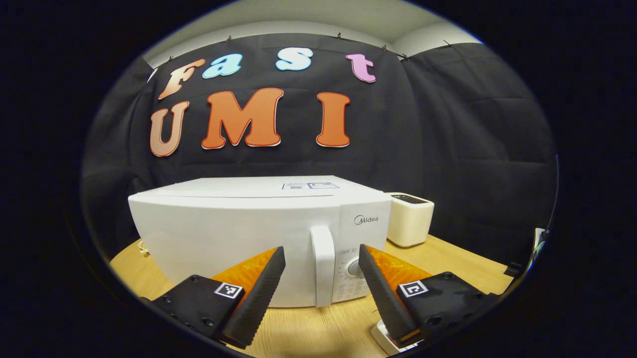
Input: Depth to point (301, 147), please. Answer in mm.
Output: 665 millimeters.
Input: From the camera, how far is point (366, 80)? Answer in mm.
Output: 717 millimeters.
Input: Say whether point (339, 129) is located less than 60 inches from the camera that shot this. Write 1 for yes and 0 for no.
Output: 1
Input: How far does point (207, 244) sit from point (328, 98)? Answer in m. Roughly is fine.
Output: 0.79 meters.
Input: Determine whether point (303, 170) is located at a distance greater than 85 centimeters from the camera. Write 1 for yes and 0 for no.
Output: 0
